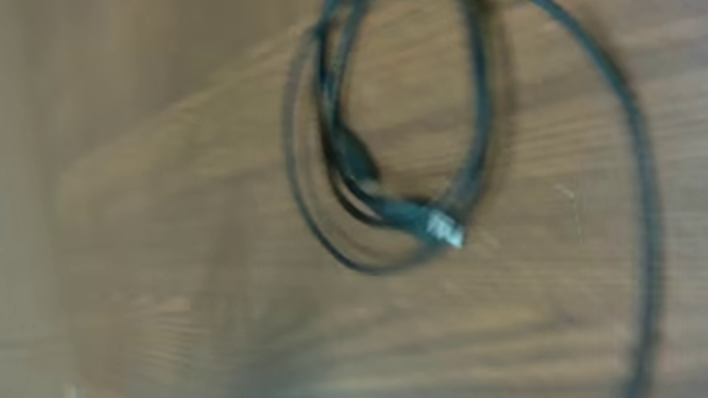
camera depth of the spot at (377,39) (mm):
323
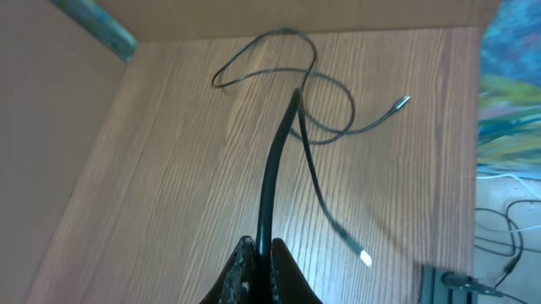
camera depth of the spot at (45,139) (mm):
587
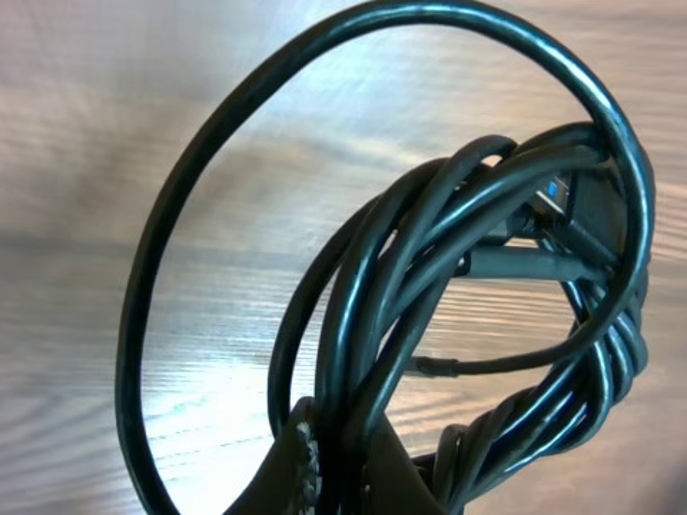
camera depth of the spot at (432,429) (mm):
326
